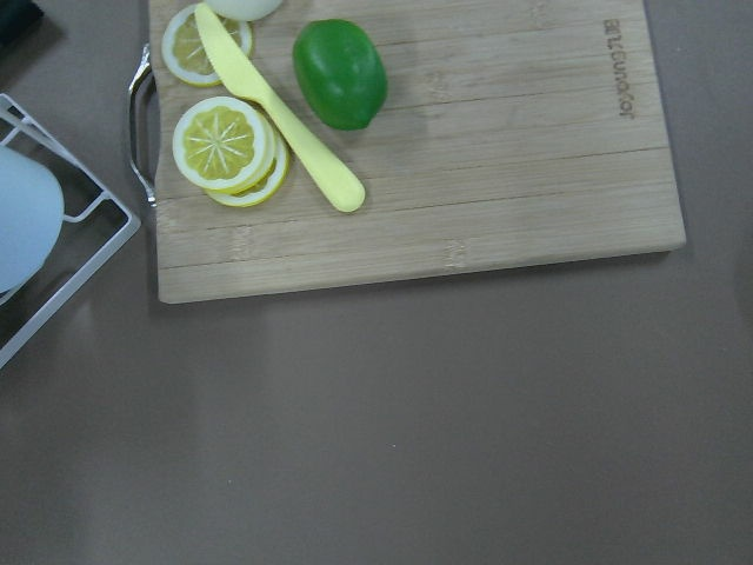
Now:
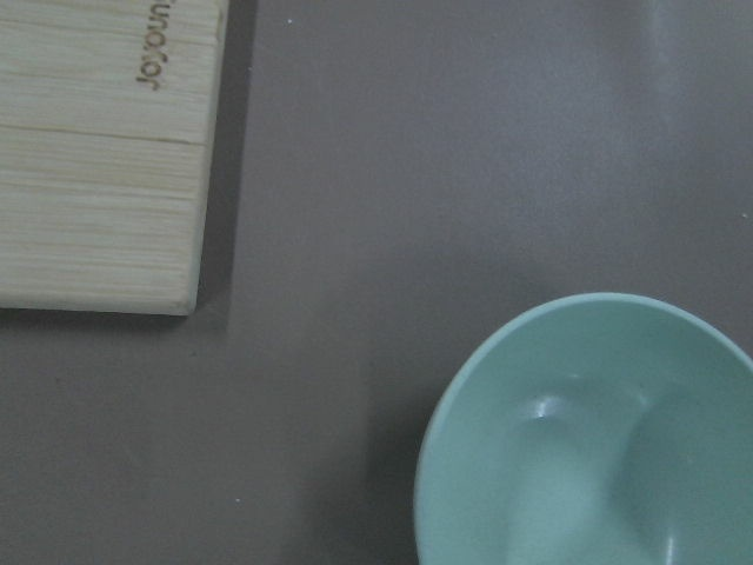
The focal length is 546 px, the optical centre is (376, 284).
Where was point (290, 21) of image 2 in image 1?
[678, 50]
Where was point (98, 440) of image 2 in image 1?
[643, 325]
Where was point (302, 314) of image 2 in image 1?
[735, 239]
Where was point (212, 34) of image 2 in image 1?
[653, 74]
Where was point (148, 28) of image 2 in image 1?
[616, 80]
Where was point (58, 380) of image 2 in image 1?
[613, 296]
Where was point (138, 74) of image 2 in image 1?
[620, 111]
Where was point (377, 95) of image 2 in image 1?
[746, 89]
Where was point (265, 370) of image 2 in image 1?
[722, 275]
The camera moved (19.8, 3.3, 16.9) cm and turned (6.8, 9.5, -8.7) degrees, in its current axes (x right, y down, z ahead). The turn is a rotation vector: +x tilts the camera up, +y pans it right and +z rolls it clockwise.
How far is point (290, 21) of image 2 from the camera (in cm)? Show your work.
Match in image 1: (678, 50)
Lens distortion: small
Without the rotation = (678, 50) rotated by (-6.8, -9.5, 8.7) degrees = (584, 173)
Shift in x = 584 − 290 = 294 px
Pixels from centre = 584 − 376 = 208 px
Depth = (focal length × move right − pixels from centre × move ahead) / shift = (546 × 19.8 − 208 × 16.9) / 294 = (10810.8 − 3515.2) / 294 = 7295.6 / 294 = 24.8 cm
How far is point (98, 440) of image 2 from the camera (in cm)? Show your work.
Match in image 1: (643, 325)
Lens distortion: small
Without the rotation = (643, 325) rotated by (-6.8, -9.5, 8.7) degrees = (529, 418)
Shift in x = 529 − 98 = 431 px
Pixels from centre = 529 − 376 = 153 px
Depth = (focal length × move right − pixels from centre × move ahead) / shift = (546 × 19.8 − 153 × 16.9) / 431 = (10810.8 − 2585.7) / 431 = 8225.1 / 431 = 19.1 cm
